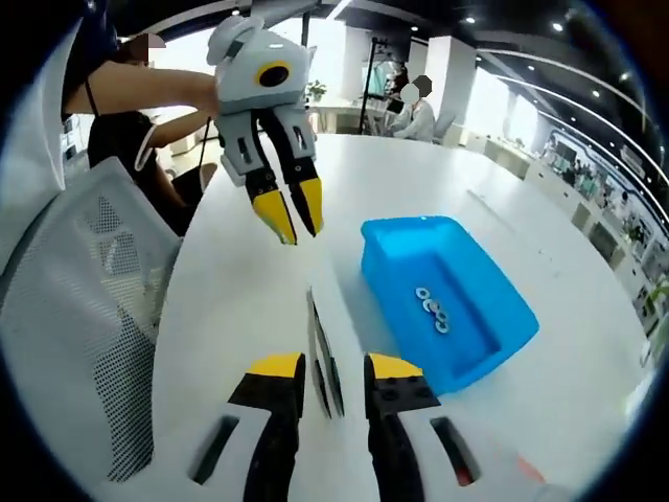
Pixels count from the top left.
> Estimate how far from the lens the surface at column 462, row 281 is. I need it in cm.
The depth is 22.3 cm.
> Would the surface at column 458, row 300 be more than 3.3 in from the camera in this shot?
Yes.
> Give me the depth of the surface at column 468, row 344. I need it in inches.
About 6.7 in from the camera.
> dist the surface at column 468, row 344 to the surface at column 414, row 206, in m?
Straight line: 0.252 m.
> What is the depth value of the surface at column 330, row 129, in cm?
I'd estimate 242.5 cm.
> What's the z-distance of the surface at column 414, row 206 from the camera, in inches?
Depth: 14.1 in.
